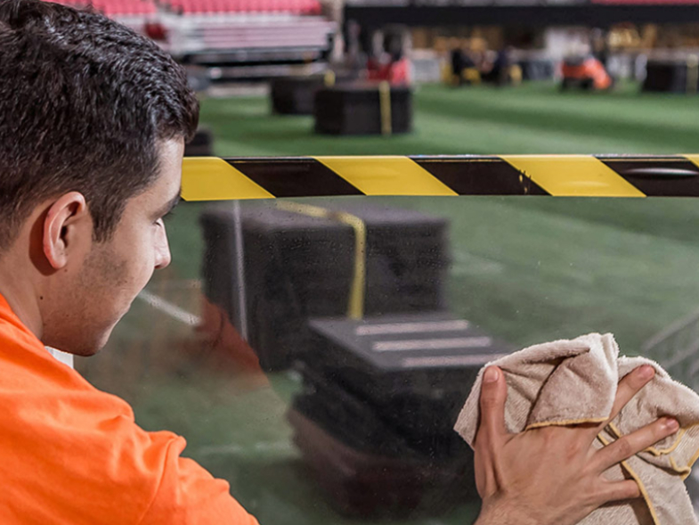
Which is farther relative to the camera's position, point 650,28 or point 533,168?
point 650,28

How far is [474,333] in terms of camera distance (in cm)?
233

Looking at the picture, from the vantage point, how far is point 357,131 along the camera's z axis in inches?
732

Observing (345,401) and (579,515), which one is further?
(345,401)

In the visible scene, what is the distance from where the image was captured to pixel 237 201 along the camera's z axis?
7.50 feet

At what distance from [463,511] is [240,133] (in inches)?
685

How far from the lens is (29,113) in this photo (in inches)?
53.9

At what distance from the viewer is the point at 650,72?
2702 cm

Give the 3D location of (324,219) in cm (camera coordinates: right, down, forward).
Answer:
(-4, -7, 233)

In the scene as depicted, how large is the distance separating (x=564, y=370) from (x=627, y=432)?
142mm

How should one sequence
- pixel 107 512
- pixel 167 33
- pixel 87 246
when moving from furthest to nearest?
pixel 167 33
pixel 87 246
pixel 107 512

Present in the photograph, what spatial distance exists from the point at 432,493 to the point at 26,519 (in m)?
1.16

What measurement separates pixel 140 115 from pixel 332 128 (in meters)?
17.3

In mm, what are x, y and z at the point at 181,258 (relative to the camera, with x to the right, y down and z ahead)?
(-304, -7, 2416)

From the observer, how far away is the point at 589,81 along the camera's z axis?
27.8 metres

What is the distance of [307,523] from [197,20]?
2811 centimetres

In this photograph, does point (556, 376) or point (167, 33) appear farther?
point (167, 33)

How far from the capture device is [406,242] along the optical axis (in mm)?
2325

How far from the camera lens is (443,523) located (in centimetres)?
229

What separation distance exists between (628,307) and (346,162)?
2.17 meters

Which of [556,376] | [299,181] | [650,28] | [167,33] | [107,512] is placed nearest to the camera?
[107,512]

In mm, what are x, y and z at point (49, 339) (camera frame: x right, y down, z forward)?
(-353, 90, 1556)

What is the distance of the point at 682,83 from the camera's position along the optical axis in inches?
1057
